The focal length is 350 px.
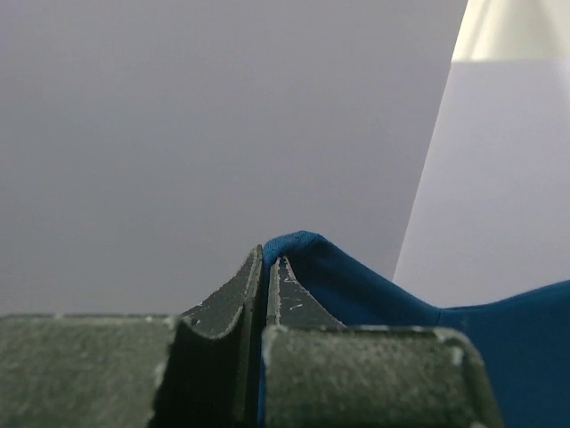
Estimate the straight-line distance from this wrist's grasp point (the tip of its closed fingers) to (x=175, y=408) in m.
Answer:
0.112

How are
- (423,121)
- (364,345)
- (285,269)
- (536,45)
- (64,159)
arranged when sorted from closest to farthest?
(364,345), (285,269), (64,159), (536,45), (423,121)

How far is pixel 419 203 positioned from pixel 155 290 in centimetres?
76.0

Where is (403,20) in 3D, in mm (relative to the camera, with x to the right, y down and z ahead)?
(289, -470, 831)

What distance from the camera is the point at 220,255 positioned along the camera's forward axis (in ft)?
2.570

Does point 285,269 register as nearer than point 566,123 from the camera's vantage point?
Yes

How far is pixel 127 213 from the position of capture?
65.9 centimetres

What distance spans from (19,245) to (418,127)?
950mm

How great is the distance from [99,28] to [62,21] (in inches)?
1.94

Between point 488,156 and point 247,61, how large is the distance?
62.7 cm

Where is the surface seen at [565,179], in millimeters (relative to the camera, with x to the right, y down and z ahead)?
(589, -77, 721)

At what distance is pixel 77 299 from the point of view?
2.169 feet

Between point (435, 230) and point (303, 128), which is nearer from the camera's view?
point (303, 128)

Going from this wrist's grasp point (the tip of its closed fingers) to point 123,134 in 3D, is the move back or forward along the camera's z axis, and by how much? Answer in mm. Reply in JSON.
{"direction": "forward", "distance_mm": 464}

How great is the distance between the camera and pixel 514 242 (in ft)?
2.632

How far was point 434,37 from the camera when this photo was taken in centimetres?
89.0

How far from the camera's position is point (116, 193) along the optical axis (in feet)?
2.094

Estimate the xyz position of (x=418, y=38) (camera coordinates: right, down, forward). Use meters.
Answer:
(0.338, -0.445, 0.867)

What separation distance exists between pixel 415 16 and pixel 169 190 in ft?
2.350

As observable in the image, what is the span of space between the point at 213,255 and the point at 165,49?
41.8 cm

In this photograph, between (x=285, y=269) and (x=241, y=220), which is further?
(x=241, y=220)

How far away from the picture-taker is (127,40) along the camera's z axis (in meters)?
0.574

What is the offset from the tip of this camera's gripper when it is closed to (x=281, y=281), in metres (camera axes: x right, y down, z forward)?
(0.005, 0.002, -0.043)

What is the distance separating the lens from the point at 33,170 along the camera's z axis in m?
0.564

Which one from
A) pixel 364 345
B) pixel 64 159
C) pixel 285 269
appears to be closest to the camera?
pixel 364 345

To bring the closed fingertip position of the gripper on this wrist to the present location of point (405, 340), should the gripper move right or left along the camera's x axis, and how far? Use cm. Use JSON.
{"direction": "right", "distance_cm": 1.7}

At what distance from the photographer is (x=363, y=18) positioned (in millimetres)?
777
